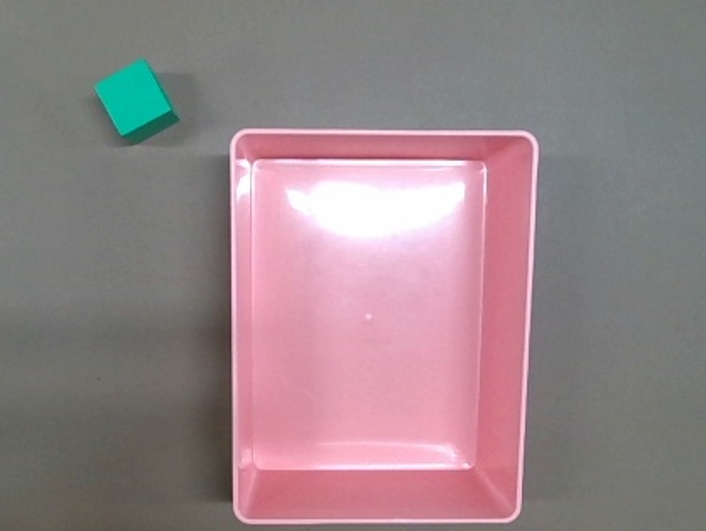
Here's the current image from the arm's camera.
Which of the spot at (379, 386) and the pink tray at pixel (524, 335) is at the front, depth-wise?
The pink tray at pixel (524, 335).
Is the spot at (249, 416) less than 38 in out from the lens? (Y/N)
Y.
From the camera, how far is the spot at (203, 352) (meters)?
Roughly 0.61 m.
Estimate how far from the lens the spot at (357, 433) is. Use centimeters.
Roughly 63 cm.
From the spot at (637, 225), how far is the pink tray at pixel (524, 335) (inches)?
Roughly 7 in.
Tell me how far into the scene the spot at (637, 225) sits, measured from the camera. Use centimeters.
Roughly 64 cm.
